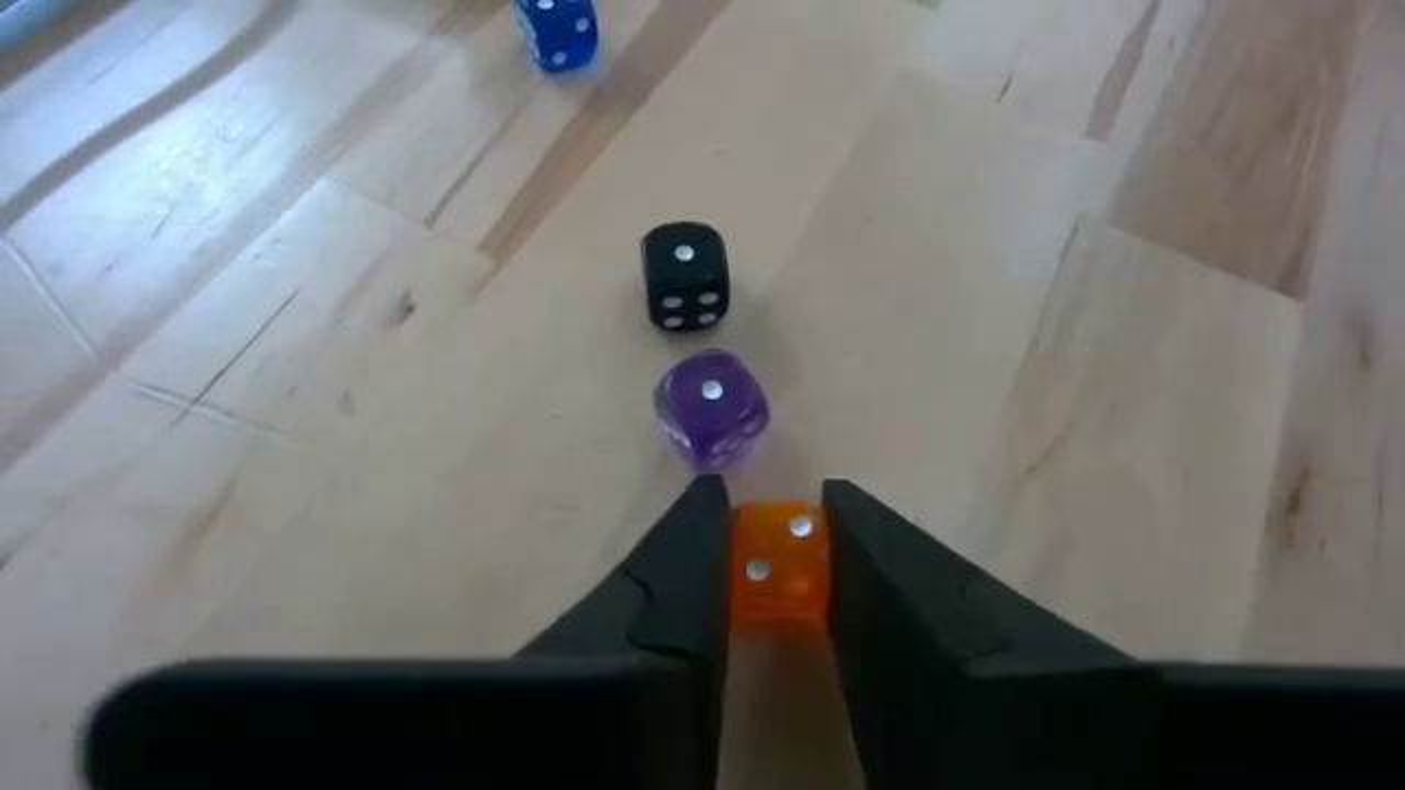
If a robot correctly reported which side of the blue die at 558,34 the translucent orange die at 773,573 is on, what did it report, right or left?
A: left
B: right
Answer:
B
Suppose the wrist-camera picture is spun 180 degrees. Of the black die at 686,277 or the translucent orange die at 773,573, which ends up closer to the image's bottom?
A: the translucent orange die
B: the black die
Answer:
B
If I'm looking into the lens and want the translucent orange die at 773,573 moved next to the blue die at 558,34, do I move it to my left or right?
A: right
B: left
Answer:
A
